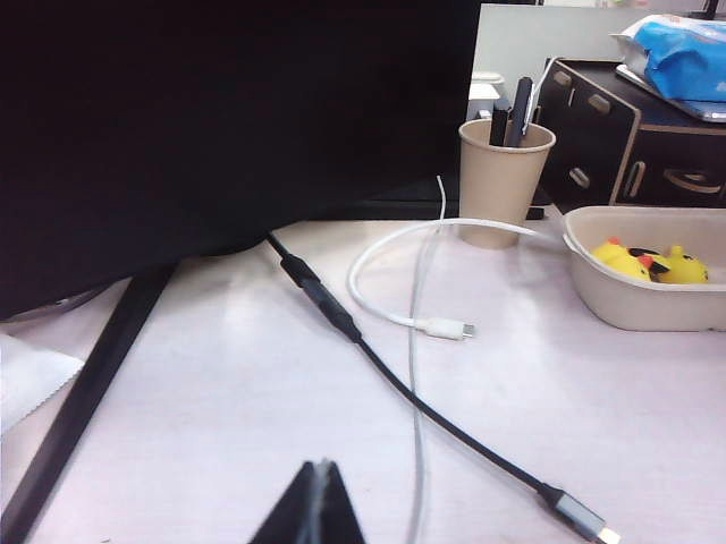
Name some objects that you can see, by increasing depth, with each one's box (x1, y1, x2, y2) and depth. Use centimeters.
black usb cable: [267, 233, 621, 544], 22.7 cm
black monitor: [0, 0, 480, 318], 27.5 cm
white tissue: [0, 334, 83, 434], 30.1 cm
white usb cable: [347, 218, 563, 340], 34.0 cm
beige plastic tray: [564, 206, 726, 331], 34.2 cm
yellow toy figure: [606, 252, 653, 282], 35.0 cm
black pen: [489, 99, 509, 146], 35.9 cm
yellow toy figure: [591, 237, 627, 263], 36.6 cm
yellow toy figure: [628, 248, 670, 282], 36.7 cm
yellow toy figure: [659, 245, 708, 283], 37.3 cm
blue wipes package: [632, 16, 726, 102], 39.5 cm
brown paper cup: [459, 120, 556, 248], 40.7 cm
black pen: [505, 77, 533, 147], 42.7 cm

